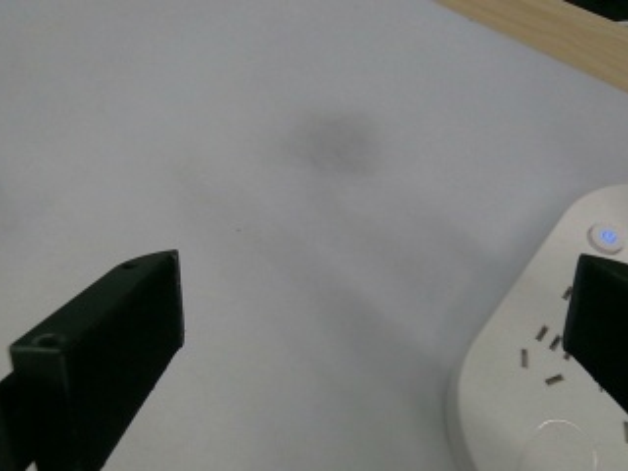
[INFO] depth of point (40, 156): 30.0 centimeters
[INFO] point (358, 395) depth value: 20.4 centimeters
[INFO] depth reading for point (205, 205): 26.7 centimeters
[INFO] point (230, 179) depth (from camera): 27.4 centimeters
